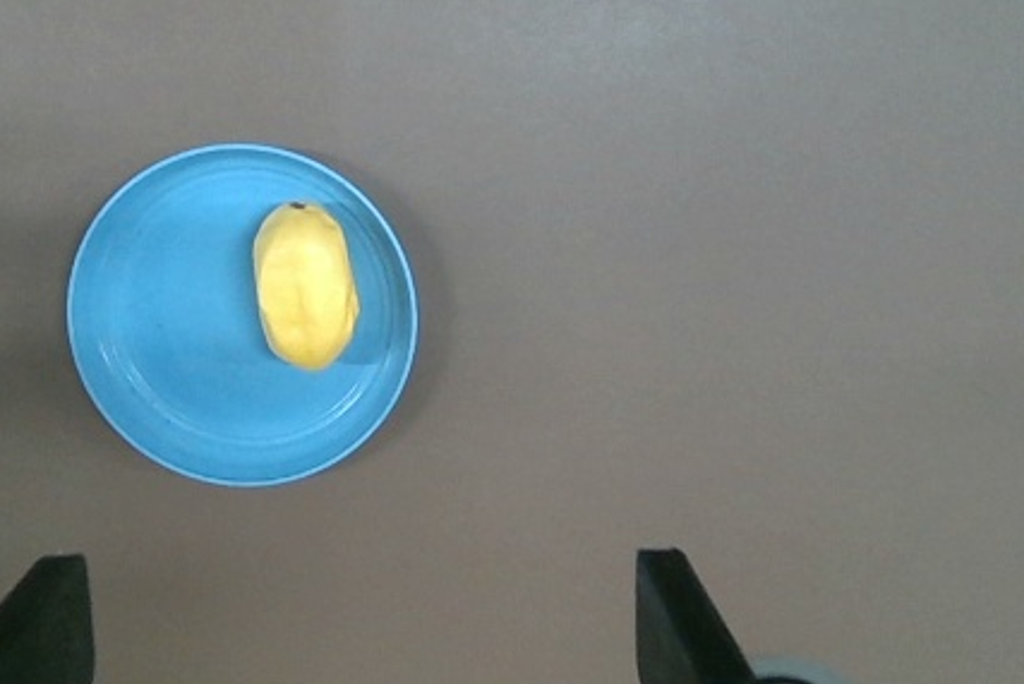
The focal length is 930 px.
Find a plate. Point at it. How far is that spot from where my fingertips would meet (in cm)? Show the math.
Where the fingertips would meet: at (364, 570), depth: about 16.4 cm
Plate: at (183, 373), depth: about 54.8 cm
Forward = object depth - fingertip depth = 54.8 - 16.4 = 38.4 cm
Right of the fingertips: about -13.2 cm
Down from the fingertips: about 2.4 cm
Total distance = sqrt(forward^2 + right^2 + down^2) = sqrt(38.4^2 + (-13.2)^2 + 2.4^2) = 40.7 cm
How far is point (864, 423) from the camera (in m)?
0.555
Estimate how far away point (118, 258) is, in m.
0.530
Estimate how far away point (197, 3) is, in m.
0.520
